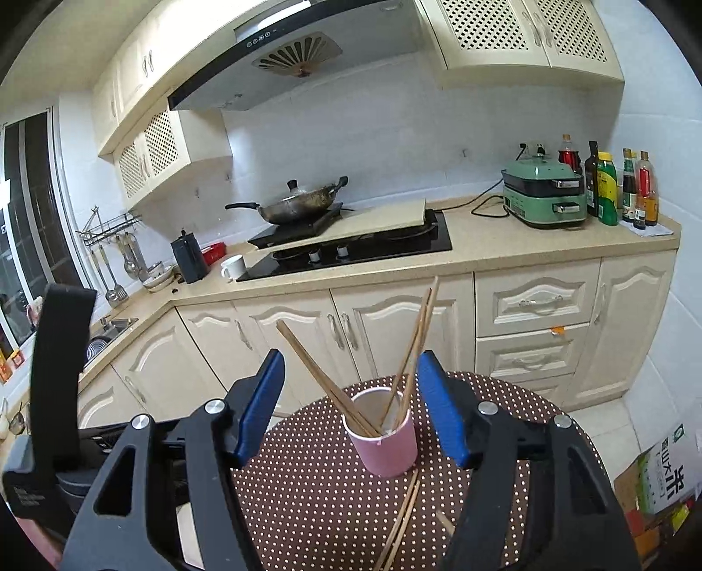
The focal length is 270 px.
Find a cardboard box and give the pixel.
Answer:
(658, 479)

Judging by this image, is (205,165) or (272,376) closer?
(272,376)

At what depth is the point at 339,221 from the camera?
993 millimetres

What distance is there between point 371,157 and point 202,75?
2.527 feet

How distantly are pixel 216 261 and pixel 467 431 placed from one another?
1.563m

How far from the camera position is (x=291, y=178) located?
1210 millimetres

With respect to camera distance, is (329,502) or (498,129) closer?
(329,502)

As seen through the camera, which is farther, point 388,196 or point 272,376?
point 388,196

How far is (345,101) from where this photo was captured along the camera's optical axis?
3.199 ft

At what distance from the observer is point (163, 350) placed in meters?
0.949

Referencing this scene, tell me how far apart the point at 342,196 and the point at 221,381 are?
1109mm

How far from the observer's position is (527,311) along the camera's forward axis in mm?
633

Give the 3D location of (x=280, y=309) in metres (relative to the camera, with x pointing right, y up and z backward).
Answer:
(-0.229, -0.077, -0.862)

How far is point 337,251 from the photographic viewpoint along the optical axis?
866mm

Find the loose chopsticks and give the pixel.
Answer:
[402, 523]

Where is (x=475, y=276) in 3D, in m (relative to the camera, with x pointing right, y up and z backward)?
(0.316, 0.024, -0.632)

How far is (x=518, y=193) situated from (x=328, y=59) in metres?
0.906

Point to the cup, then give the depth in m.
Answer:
(386, 444), 0.255 m

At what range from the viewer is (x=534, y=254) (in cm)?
55.2

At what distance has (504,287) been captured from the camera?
62.3 cm
